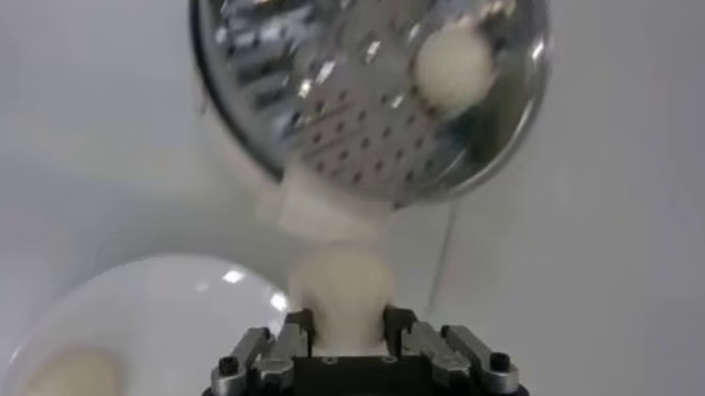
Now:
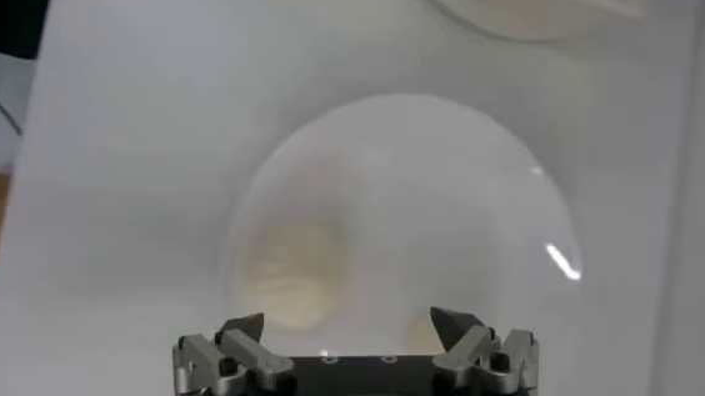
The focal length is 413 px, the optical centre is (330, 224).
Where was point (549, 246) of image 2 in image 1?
hidden
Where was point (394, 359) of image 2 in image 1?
on the gripper
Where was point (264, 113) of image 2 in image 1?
[74, 253]
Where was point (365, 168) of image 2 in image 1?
[155, 304]
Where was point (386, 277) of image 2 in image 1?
[163, 393]
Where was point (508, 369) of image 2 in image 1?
on the gripper
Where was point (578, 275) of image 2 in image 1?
out of view
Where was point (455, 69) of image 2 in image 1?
[249, 226]
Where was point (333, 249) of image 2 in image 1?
[117, 369]
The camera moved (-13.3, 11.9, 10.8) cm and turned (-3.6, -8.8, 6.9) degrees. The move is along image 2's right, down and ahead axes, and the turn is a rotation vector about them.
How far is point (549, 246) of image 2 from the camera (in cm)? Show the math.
Same point in image 1: hidden, so can't triangulate
Depth by eye ≈ 37.0 cm
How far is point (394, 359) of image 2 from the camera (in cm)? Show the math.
Same point in image 1: it moves with the camera, so can't triangulate
Depth by eye ≈ 15.9 cm
